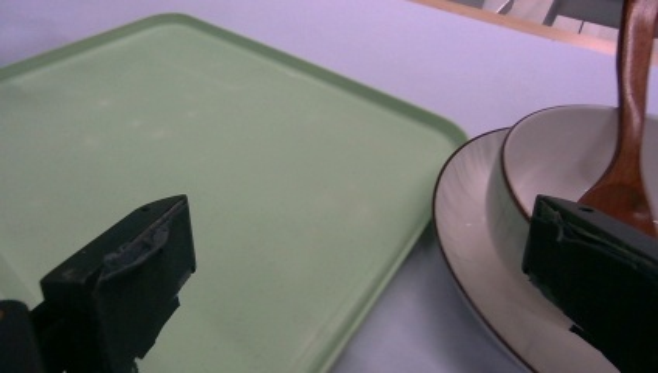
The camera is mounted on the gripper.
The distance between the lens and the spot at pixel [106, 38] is 351 mm.
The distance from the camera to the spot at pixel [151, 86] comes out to 300 mm.
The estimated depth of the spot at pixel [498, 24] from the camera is 461 mm.
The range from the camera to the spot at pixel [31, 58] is 314 mm.
